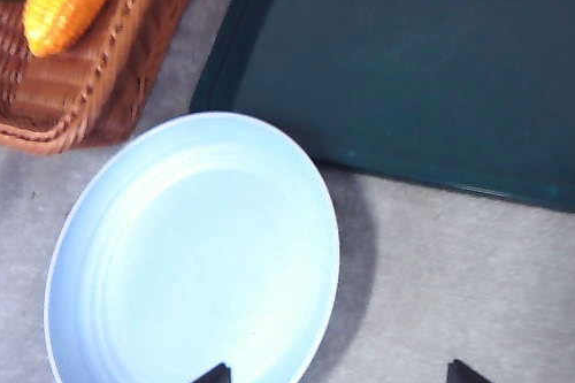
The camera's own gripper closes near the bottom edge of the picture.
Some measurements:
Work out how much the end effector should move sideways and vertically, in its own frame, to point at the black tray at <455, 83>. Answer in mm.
Move the gripper 64mm right and 56mm up.
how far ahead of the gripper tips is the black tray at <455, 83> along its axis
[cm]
19.4cm from the fingertips.
